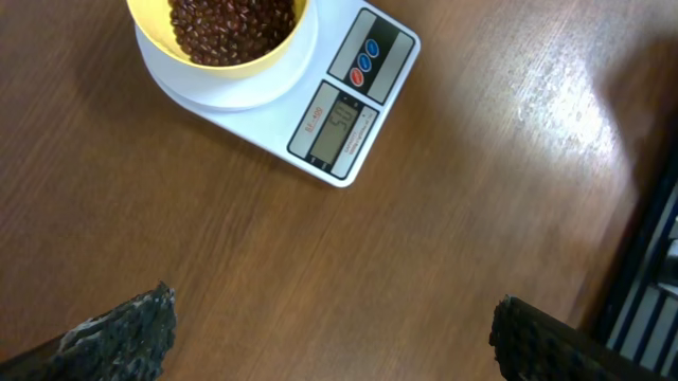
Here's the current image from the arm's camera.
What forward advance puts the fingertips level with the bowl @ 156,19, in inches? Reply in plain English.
The axial distance from the jaws to the bowl @ 156,19 is 7.7 in.
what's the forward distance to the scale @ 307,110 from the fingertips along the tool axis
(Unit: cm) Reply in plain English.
Ignoring sideways offset, the scale @ 307,110 is ahead of the fingertips along the gripper's axis by 21.4 cm.
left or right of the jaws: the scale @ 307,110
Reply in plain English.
In the photo, the scale @ 307,110 is found to the left of the gripper.
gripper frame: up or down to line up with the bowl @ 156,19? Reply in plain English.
For pointing at the bowl @ 156,19, the required vertical shift in the end effector's frame is up.
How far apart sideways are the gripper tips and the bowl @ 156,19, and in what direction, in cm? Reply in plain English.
The TCP must translate sideways to align with the bowl @ 156,19, by 12.8 cm left.
